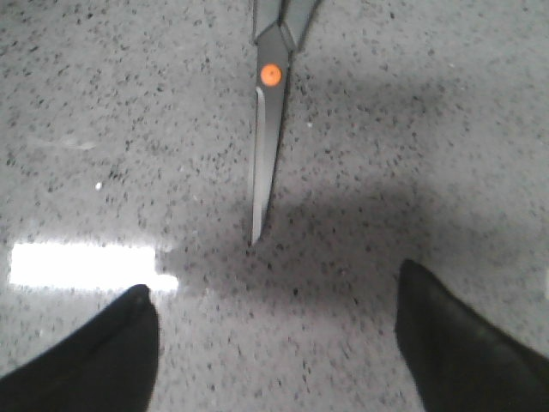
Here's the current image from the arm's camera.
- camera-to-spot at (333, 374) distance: 21.5 centimetres
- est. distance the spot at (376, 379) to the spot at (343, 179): 10.3 centimetres
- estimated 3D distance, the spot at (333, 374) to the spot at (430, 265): 7.4 centimetres
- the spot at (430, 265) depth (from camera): 21.8 centimetres
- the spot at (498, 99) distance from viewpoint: 22.0 centimetres
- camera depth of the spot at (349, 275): 21.5 centimetres
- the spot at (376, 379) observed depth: 21.7 centimetres
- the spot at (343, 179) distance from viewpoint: 21.4 centimetres
